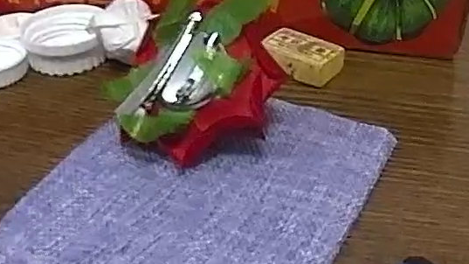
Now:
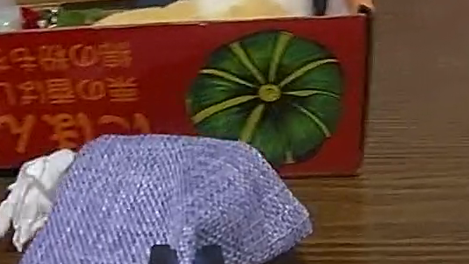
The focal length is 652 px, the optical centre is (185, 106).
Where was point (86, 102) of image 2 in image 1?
out of view
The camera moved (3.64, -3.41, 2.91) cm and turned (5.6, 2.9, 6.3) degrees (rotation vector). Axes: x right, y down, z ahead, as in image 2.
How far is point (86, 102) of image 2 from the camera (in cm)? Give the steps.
Match in image 1: out of view, so can't triangulate
Estimated depth ≈ 25.0 cm
